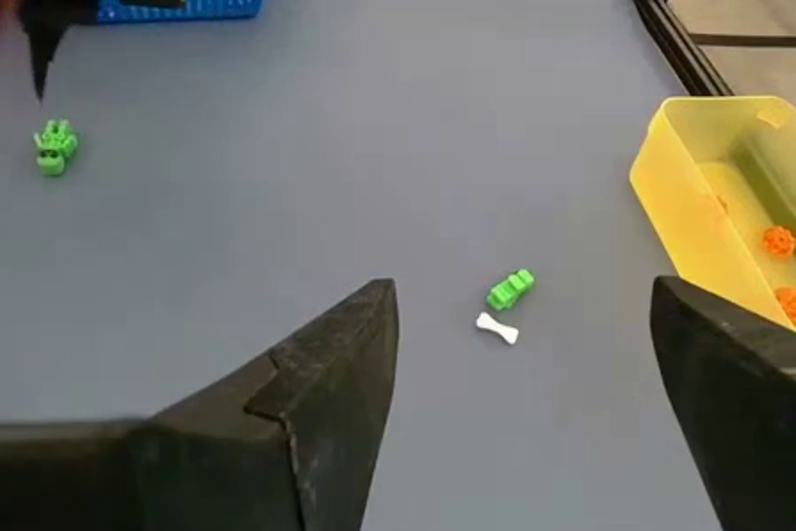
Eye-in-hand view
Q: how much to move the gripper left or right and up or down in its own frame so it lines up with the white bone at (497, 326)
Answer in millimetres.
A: right by 8 mm / down by 123 mm
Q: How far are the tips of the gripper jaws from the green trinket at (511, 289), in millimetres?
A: 234 mm
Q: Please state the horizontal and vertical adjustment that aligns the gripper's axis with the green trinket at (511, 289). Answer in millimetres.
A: right by 17 mm / down by 105 mm
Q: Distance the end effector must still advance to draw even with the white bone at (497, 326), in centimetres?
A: 19.6 cm
